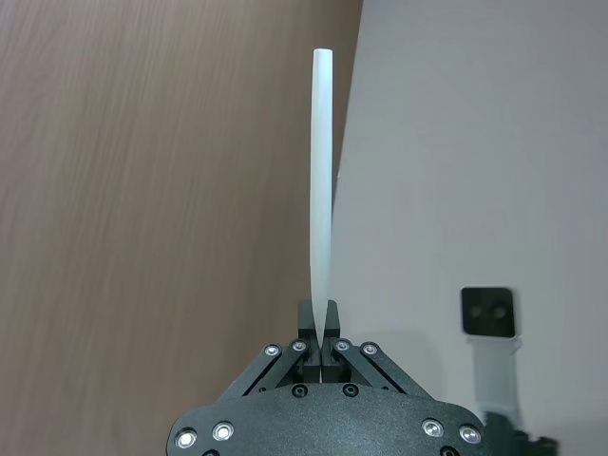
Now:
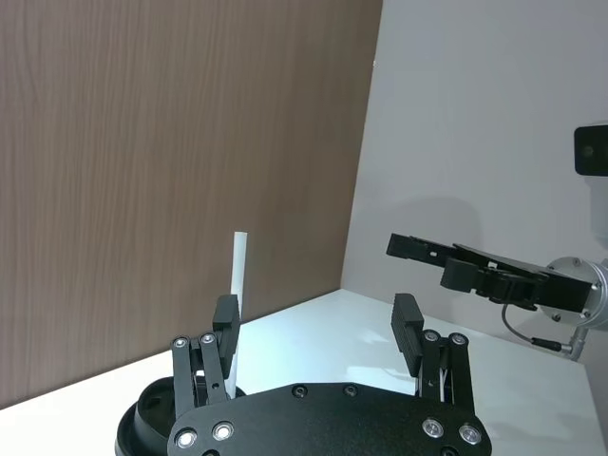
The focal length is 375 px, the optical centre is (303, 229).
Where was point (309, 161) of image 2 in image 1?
[273, 299]
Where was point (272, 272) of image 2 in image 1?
hidden
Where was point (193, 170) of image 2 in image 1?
[155, 324]
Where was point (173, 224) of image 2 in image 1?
[128, 385]
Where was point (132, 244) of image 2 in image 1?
[79, 415]
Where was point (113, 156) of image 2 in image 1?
[72, 322]
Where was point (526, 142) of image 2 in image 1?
[476, 281]
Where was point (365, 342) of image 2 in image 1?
out of view
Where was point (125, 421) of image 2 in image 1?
out of view
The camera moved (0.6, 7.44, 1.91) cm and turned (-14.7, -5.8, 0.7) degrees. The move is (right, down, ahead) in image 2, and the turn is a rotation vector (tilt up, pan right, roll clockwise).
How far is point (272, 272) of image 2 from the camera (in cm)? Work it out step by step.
In image 1: hidden, so can't triangulate
Depth by eye ≈ 68.3 cm
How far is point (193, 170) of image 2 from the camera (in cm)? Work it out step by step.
In image 1: (155, 324)
Lens distortion: small
With the camera's turn undone = (155, 324) rotated by (14.7, 5.8, -0.7) degrees = (202, 226)
Disparity in y = 226 − 170 = 56 px
Pixels from centre = 226 − 229 = -3 px
Depth = (focal length × move down − pixels from centre × move ahead) ÷ disparity = (375 × 7.44 − (-3) × 1.91) ÷ 56 = (2790 − (-5.73)) ÷ 56 = 2795.73 ÷ 56 = 49.9 cm
